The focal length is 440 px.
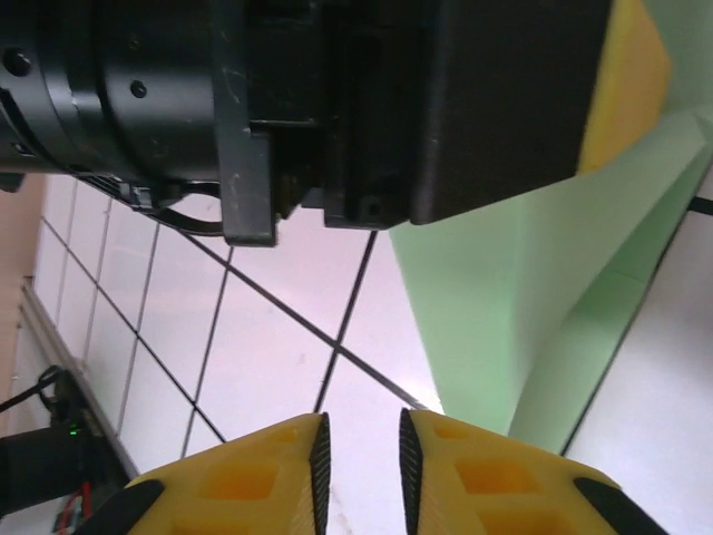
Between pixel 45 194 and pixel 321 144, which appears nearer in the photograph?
pixel 321 144

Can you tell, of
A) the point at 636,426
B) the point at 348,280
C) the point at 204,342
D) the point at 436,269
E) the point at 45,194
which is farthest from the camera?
the point at 45,194

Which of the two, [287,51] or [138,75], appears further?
[138,75]

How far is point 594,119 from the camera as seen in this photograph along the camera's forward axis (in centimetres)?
8.9

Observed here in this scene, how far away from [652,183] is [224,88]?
0.386 feet

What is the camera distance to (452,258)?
0.543 feet

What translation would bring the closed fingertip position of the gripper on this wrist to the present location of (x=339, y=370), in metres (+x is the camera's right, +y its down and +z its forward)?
(-0.010, 0.011, 0.111)

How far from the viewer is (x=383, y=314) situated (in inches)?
7.36

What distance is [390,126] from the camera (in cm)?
9.5

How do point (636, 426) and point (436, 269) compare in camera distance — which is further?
point (436, 269)

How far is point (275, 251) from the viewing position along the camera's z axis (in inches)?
9.25

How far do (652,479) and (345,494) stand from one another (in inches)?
4.89

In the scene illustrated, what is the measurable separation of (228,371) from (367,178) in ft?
0.653

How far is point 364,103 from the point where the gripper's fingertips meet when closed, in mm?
70

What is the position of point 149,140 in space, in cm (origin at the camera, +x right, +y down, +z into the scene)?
(-4.8, -3.0, 10.1)

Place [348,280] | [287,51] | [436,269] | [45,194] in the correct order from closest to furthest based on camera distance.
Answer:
[287,51] < [436,269] < [348,280] < [45,194]

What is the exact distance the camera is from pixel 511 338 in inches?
5.92

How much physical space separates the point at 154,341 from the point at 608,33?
1.090ft

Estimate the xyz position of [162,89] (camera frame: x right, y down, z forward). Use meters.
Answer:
(-0.042, -0.039, 0.094)

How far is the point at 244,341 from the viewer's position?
0.829 ft

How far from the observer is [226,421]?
26.5 centimetres

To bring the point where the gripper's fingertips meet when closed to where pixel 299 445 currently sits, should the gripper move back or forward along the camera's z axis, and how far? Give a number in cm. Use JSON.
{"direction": "back", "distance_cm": 1.9}

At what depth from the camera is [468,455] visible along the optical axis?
0.232 feet

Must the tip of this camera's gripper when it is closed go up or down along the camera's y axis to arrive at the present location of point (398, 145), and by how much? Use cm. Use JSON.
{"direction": "up", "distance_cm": 6.2}

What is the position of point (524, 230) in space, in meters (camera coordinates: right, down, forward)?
(0.057, -0.014, 0.148)

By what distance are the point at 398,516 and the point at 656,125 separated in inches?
6.59

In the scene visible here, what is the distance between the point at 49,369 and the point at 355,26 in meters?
0.502
